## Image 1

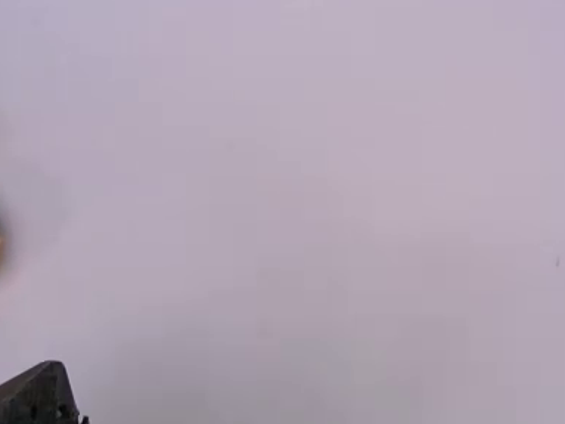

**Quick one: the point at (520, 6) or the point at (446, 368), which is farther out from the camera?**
point at (520, 6)

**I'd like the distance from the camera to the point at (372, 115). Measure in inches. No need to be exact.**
10

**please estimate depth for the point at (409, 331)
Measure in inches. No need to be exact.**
9

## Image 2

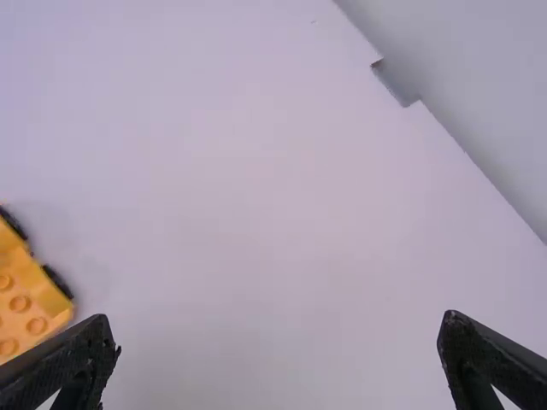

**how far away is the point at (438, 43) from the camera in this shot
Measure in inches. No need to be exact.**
14

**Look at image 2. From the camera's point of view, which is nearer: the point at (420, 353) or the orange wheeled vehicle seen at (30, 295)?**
orange wheeled vehicle seen at (30, 295)

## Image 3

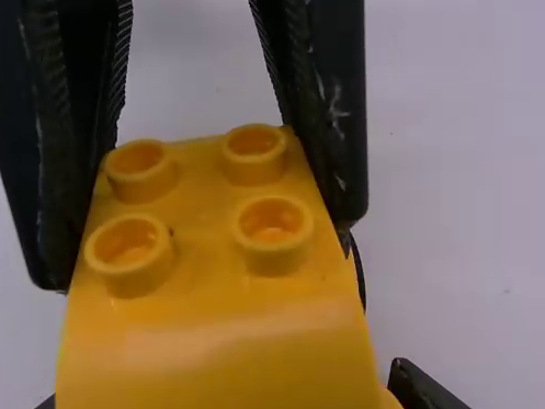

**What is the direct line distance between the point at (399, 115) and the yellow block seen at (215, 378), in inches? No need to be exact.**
6

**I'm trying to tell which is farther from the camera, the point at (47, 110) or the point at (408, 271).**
point at (408, 271)

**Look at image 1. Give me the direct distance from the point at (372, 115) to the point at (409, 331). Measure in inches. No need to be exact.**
4

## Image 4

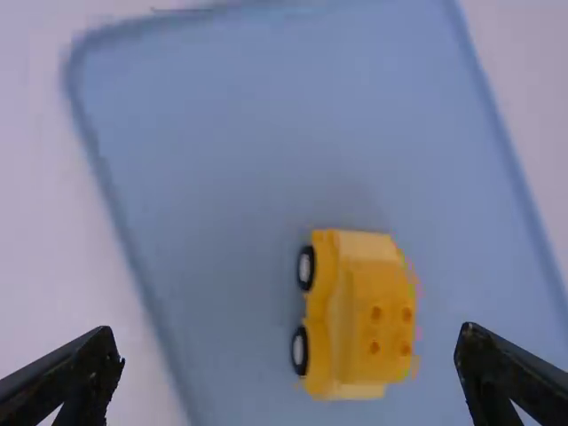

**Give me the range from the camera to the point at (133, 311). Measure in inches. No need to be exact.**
8

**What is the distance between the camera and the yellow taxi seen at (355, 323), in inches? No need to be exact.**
7

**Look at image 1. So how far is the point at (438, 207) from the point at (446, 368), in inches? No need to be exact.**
3

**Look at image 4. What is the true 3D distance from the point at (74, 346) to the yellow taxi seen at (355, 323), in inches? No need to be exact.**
5

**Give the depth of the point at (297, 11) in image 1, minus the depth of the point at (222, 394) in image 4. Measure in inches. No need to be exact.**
2

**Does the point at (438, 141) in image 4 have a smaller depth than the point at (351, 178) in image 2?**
yes

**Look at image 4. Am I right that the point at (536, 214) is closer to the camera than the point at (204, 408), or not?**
no

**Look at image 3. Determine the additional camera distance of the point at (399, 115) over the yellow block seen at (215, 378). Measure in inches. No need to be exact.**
5

